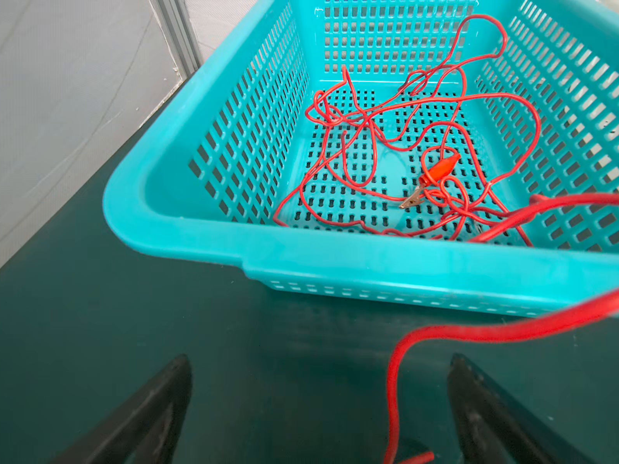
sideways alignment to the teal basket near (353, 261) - right 0.010 metres
